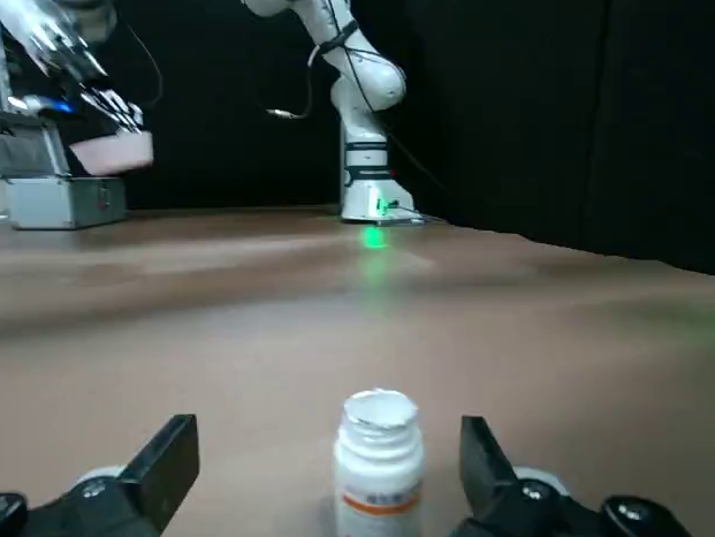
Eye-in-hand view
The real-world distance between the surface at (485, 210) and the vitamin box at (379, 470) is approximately 39 inches.
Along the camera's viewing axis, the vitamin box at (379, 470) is 6 inches out.
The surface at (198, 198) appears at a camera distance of 66 inches.
